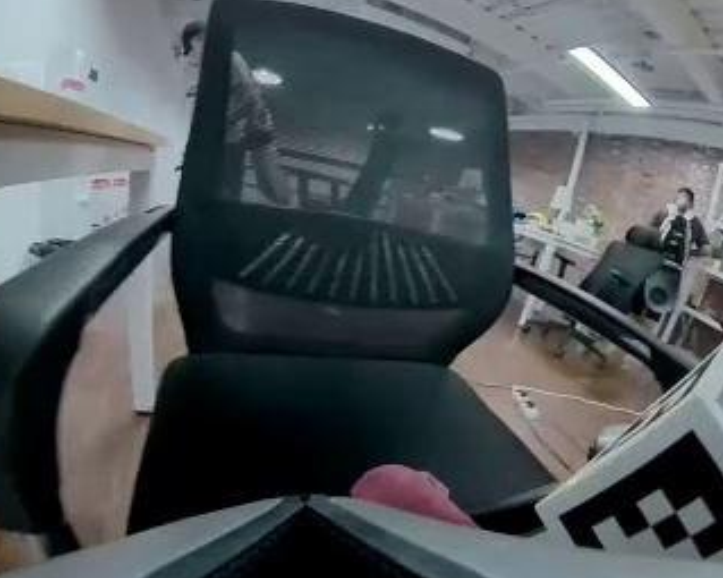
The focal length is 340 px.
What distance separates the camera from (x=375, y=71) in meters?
0.485

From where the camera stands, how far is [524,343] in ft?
7.727

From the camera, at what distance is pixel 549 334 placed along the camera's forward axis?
2745mm

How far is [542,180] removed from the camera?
194.70 inches

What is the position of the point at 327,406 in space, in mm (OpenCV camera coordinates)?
(-41, 151, 421)

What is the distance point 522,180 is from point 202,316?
18.992 feet

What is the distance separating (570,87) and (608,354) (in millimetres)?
3467

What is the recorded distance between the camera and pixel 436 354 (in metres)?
0.582

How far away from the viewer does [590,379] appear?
2.035 m

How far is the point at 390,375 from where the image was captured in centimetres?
53.3

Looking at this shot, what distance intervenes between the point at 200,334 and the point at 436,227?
36.7cm

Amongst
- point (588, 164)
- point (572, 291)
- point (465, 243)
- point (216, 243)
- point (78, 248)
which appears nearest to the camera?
point (78, 248)

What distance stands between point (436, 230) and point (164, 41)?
4.756 metres

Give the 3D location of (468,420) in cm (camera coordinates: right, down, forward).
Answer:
(15.7, 18.3, 46.7)

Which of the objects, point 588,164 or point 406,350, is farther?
point 588,164

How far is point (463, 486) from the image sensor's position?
1.134 ft

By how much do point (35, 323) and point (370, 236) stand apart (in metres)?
0.419

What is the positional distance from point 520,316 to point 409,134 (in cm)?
289.6

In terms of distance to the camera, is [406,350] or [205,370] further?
[406,350]

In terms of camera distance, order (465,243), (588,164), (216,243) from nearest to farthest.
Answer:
(216,243), (465,243), (588,164)

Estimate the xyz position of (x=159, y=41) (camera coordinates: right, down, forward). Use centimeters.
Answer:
(-220.5, -302.9, 320.6)

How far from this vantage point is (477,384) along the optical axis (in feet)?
5.229

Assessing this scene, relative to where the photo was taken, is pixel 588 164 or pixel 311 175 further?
pixel 588 164
